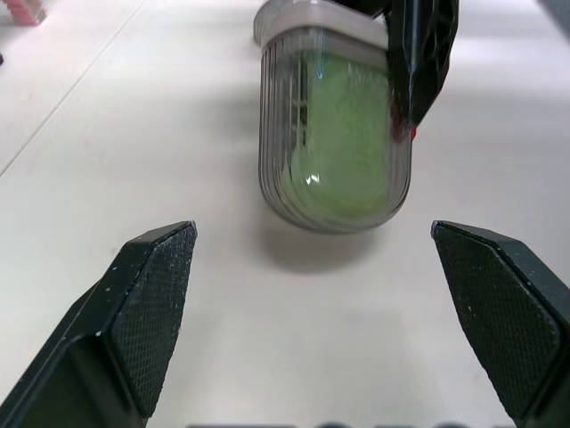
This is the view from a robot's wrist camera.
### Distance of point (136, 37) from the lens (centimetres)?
28.9 centimetres.

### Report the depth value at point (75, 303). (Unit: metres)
0.062 metres.

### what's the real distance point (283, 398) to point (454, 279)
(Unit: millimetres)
61 millimetres.

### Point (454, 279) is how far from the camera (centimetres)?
8.9 centimetres.

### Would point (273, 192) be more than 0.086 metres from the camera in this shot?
Yep.

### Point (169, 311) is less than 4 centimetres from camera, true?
Nope.

